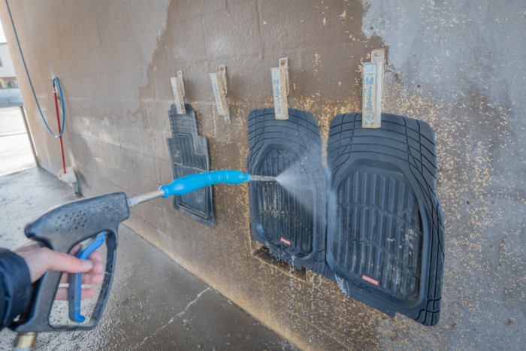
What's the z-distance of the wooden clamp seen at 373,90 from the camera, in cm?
Approx. 116.8 centimetres
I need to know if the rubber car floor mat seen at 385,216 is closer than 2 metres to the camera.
Yes
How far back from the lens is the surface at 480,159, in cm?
Approx. 104.8 centimetres
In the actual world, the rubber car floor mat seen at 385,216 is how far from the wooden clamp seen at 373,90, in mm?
Approx. 408 millimetres
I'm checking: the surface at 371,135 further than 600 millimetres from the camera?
Yes
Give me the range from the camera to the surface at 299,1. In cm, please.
Approx. 132.2 centimetres
